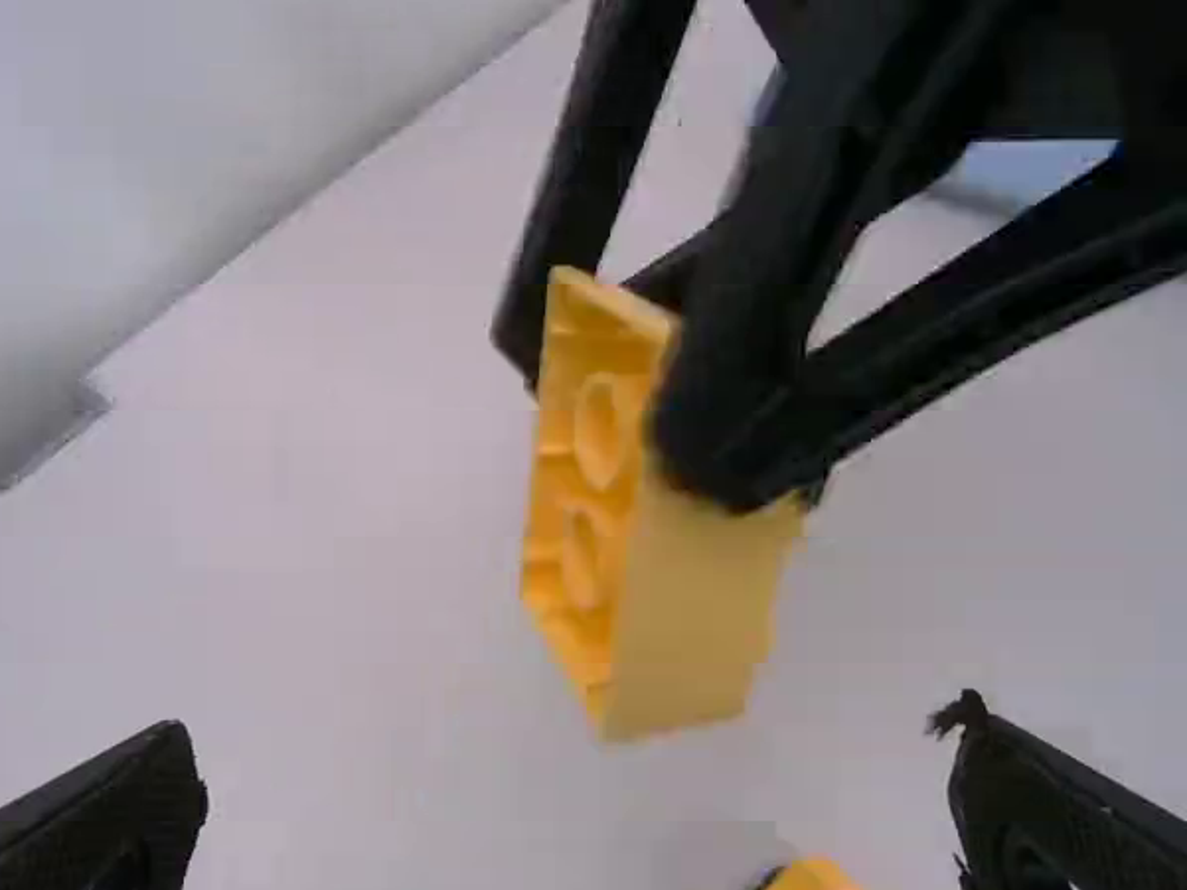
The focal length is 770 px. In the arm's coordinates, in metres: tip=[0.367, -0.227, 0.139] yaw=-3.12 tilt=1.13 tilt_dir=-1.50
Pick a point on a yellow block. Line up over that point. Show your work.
Yellow block: pixel (686, 614)
Spot straight below the gripper: (575, 760)
Error right in the image: about 0.014 m
Error up in the image: about 0.009 m
Image right, in the arm's axes = (cos(yaw), sin(yaw)) = (cos(-3.12), sin(-3.12)) = (-1.000, -0.022)
Image up, in the arm's axes = (-sin(yaw), cos(yaw)) = (0.022, -1.000)
Move = error right * image right + error up * image up = 0.014 * (-1.000, -0.022) + 0.009 * (0.022, -1.000) = (-0.014, -0.009) m
Goal = tip + move = (0.367, -0.227) + (-0.014, -0.009) = (0.353, -0.236) m
Length of the move = sqrt((-0.014)^2 + (-0.009)^2) = 0.017 m
Lined up to begin with (within 0.02 m)? 0.017 < 0.02, so yes
